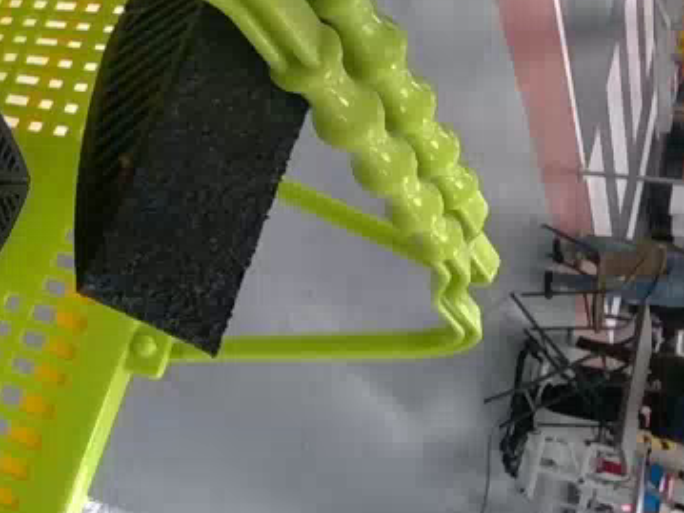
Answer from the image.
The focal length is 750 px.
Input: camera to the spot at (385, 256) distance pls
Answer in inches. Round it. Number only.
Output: 114
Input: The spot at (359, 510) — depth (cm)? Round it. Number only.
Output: 300
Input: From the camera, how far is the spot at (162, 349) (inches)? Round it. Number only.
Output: 12
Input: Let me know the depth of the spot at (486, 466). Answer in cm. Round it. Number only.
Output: 470
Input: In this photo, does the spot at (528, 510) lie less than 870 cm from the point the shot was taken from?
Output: Yes
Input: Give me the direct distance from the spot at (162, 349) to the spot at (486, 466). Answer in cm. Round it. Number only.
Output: 465
